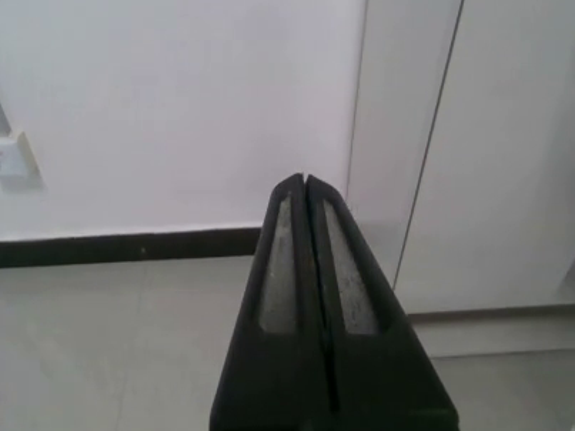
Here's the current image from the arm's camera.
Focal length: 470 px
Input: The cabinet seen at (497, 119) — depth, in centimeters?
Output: approximately 43.6 centimeters
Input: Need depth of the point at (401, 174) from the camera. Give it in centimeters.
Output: approximately 51.1 centimeters
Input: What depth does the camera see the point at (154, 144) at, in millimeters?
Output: approximately 671 millimeters
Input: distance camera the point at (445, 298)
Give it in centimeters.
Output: approximately 61.5 centimeters
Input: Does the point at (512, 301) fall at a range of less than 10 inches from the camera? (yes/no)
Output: no
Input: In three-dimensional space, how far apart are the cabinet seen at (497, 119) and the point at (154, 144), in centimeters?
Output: approximately 45.6 centimeters
